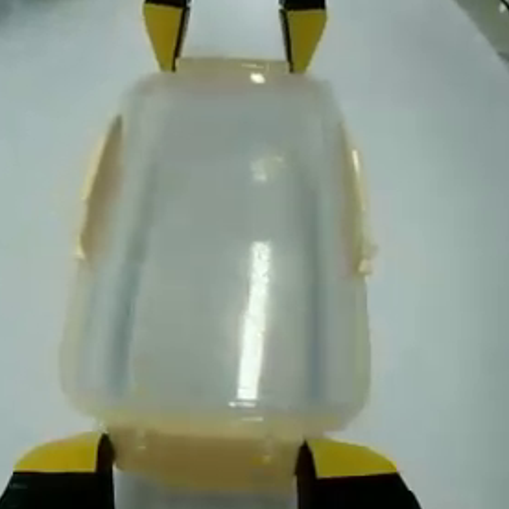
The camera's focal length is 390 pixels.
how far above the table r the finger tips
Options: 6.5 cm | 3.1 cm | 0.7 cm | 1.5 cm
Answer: 6.5 cm
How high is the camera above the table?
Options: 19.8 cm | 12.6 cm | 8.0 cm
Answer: 19.8 cm
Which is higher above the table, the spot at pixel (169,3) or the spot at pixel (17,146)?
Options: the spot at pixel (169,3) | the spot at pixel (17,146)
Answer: the spot at pixel (169,3)
